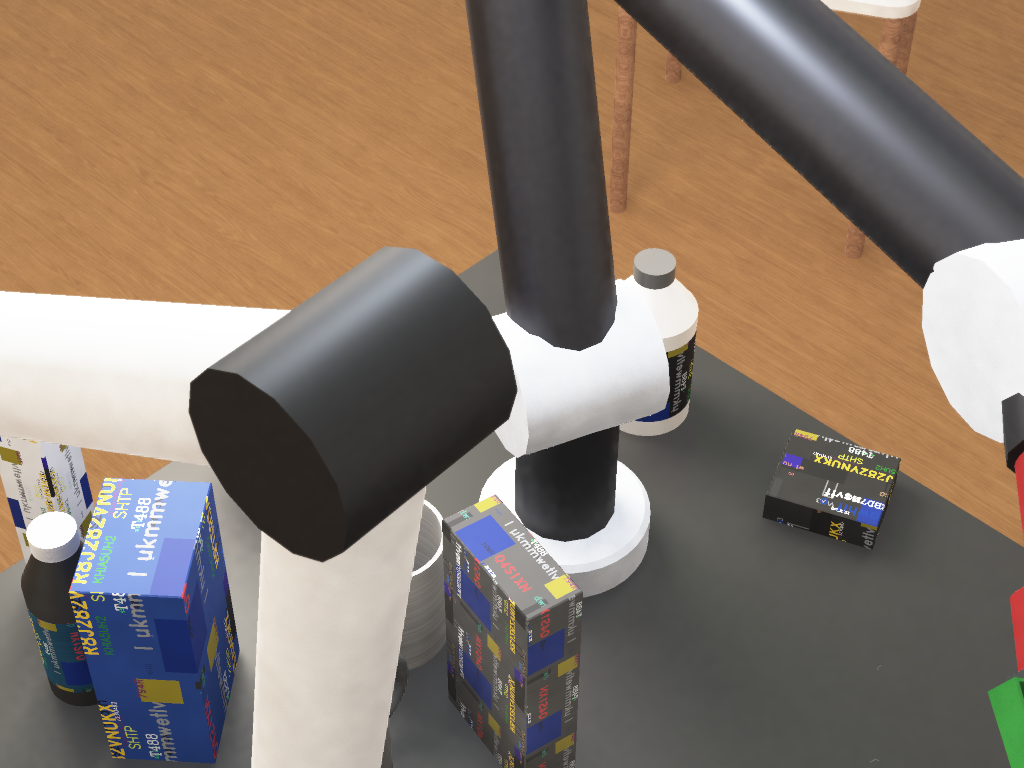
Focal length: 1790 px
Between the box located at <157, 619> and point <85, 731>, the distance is 16.2 centimeters.
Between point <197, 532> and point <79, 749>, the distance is 19.3 centimeters.
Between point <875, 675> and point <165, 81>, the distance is 223.5 centimeters.
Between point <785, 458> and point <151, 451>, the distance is 73.0 centimeters.
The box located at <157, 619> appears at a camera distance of 103.6 centimeters.
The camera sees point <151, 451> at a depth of 64.2 centimeters.
